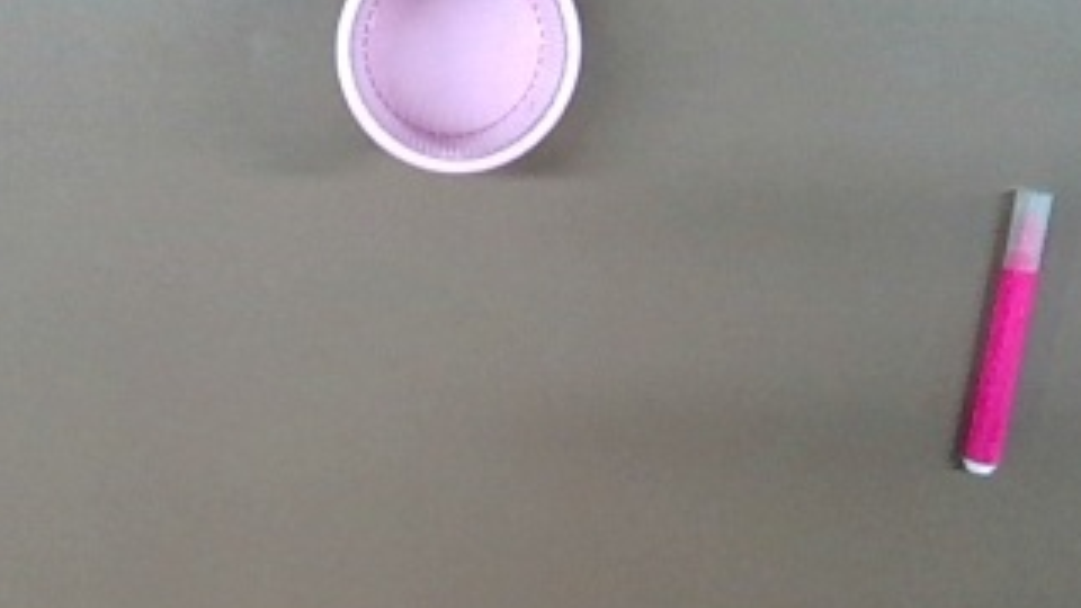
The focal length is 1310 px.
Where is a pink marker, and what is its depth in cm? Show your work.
Location: (1032, 204)
Endpoints: (978, 474), (1036, 190)
Span in the image = sqrt((1036 - 978)^2 + (474 - 190)^2) = 290 px
Physical span: about 13.2 cm
Distance = focal length * physical span / span in the image = 1310 * 13.2 / 290 = 59.6 cm
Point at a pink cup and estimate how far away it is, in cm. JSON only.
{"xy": [461, 21], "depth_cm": 56.2}
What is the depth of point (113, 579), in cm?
64.4
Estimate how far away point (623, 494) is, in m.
0.624
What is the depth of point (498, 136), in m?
0.537
